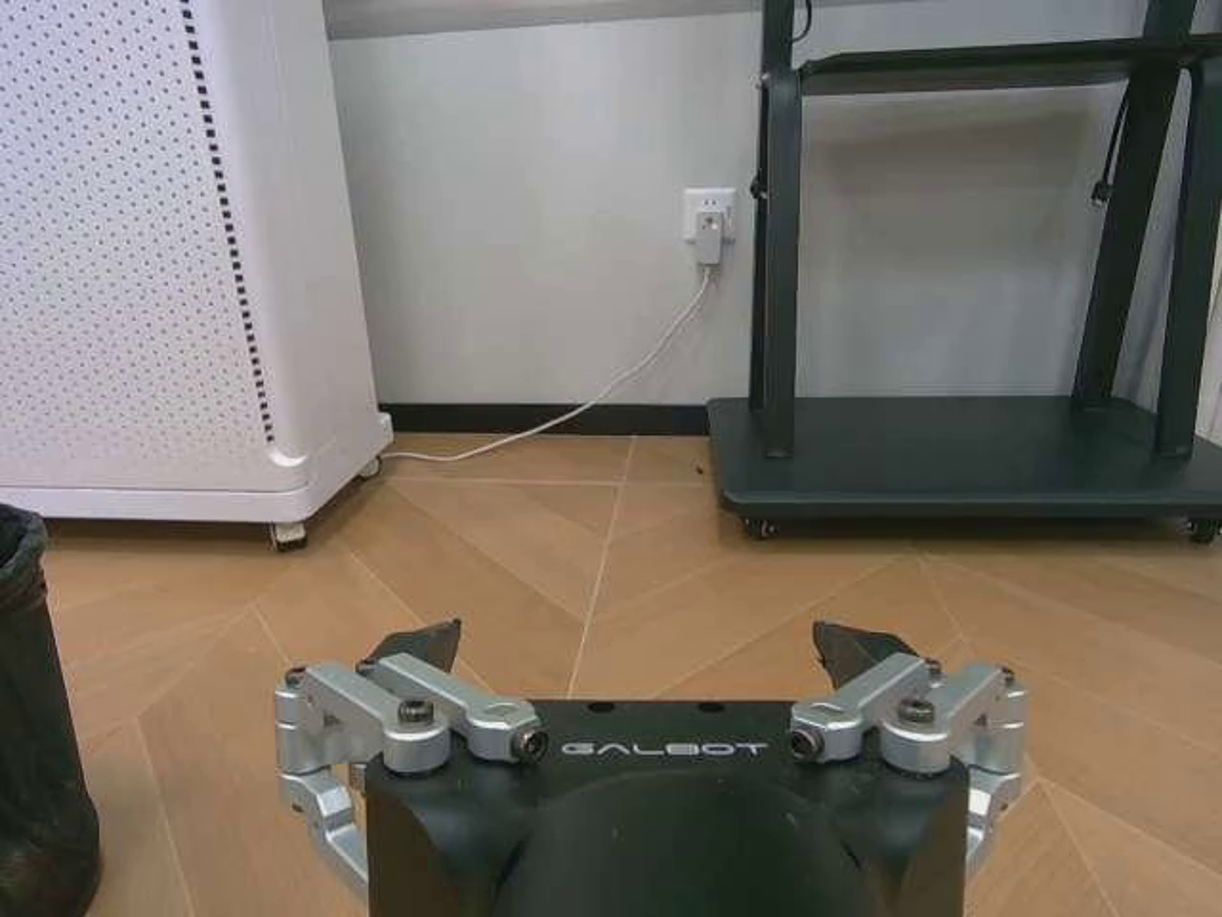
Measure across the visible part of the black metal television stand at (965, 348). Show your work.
True span ≈ 54.9 cm
Endpoints: (965, 48), (965, 514)
Span in the image = 514 - 48 = 466 px
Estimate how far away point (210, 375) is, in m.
0.899
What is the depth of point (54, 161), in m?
0.826
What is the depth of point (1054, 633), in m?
0.781
